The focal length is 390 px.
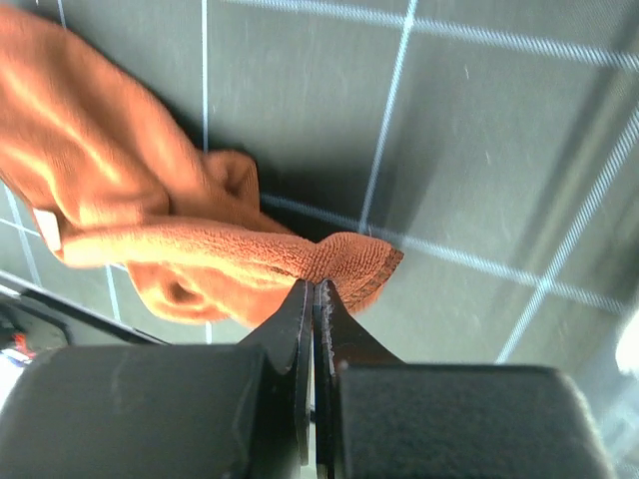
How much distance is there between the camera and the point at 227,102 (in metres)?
0.23

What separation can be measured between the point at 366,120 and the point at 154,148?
0.13 metres

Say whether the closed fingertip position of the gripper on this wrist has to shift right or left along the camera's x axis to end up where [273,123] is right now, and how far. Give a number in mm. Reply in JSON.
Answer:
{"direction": "left", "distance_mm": 25}

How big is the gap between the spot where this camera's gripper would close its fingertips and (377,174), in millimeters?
92

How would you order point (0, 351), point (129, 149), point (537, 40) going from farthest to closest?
point (0, 351), point (129, 149), point (537, 40)

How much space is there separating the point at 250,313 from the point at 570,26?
8.42 inches

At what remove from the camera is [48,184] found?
24.4 centimetres

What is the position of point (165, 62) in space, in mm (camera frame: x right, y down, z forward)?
(-93, -105, 231)

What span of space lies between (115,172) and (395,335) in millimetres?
205

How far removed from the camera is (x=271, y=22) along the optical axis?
0.651 ft

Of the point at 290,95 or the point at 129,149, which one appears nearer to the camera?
the point at 290,95

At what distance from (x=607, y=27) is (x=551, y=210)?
7.9 cm

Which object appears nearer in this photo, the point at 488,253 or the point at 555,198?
the point at 555,198

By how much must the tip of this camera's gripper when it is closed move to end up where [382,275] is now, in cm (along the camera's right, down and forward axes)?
(2.8, -0.3, 1.2)

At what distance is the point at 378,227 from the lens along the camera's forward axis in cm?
23.1

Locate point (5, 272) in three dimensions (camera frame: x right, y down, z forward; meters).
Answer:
(-0.341, 0.036, 0.417)

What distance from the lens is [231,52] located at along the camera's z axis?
0.21m

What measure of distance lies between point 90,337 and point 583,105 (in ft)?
1.50

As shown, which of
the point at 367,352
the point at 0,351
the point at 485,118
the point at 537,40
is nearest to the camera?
the point at 367,352

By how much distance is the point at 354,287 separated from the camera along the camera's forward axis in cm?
15.3

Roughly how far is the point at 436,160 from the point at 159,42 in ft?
0.57

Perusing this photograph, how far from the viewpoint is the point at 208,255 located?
18.8 centimetres

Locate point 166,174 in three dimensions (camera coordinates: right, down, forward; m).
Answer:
(-0.091, -0.038, 0.230)

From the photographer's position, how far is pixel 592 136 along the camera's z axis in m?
0.17

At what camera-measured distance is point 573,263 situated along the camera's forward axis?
0.20 m

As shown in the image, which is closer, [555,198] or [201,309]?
[555,198]

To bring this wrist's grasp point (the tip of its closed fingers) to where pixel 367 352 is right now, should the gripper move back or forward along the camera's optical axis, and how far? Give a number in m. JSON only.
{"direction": "back", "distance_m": 0.071}
